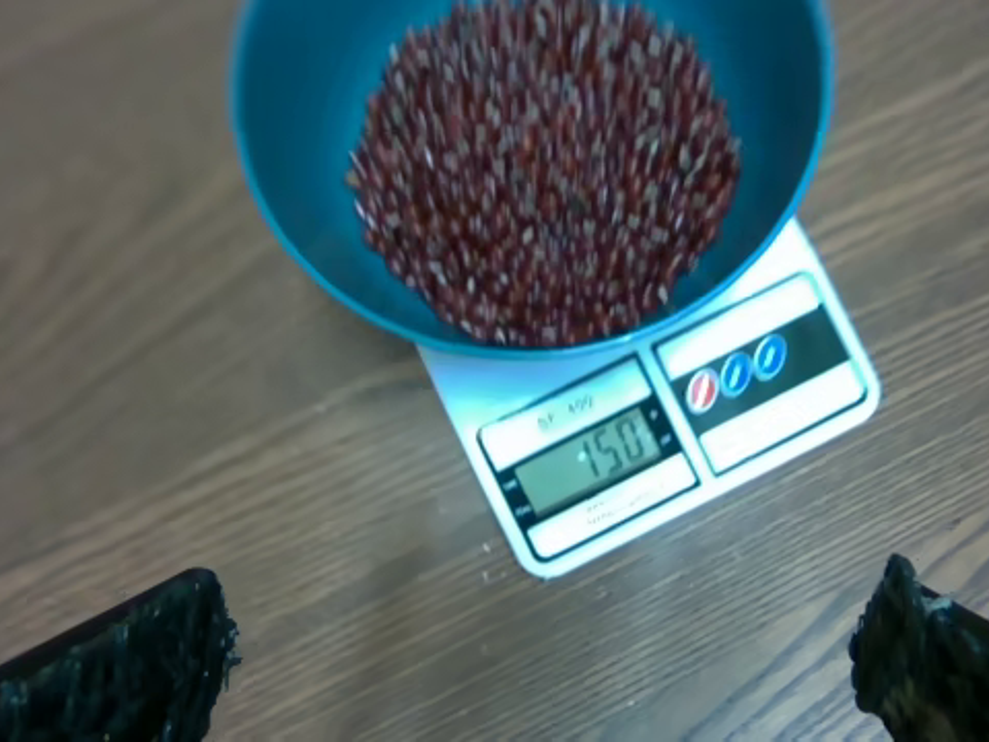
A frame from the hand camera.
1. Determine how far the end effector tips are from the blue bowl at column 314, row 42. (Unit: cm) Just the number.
20
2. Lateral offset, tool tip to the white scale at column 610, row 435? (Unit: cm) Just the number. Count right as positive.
+2
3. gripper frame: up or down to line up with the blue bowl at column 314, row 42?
up
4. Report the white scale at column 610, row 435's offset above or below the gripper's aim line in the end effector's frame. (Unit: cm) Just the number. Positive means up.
-6
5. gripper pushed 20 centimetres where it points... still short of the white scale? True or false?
False
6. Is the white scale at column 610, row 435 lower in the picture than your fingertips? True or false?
False
